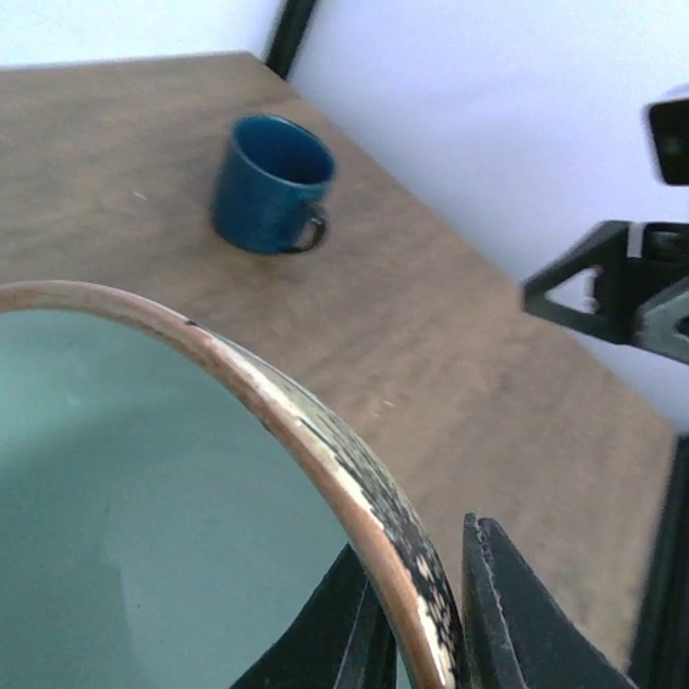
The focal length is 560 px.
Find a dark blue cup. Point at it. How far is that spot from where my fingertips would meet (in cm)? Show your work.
Where the fingertips would meet: pixel (428, 554), depth: about 9.5 cm
Dark blue cup: pixel (254, 214), depth: about 45.3 cm
Forward = object depth - fingertip depth = 45.3 - 9.5 = 35.8 cm
Right of the fingertips: about -13.8 cm
Down from the fingertips: about -14.4 cm
Total distance = sqrt(forward^2 + right^2 + down^2) = sqrt(35.8^2 + (-13.8)^2 + (-14.4)^2) = 41.0 cm
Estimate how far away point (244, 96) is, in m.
0.636
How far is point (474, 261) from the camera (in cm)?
66.5
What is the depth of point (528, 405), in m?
0.552
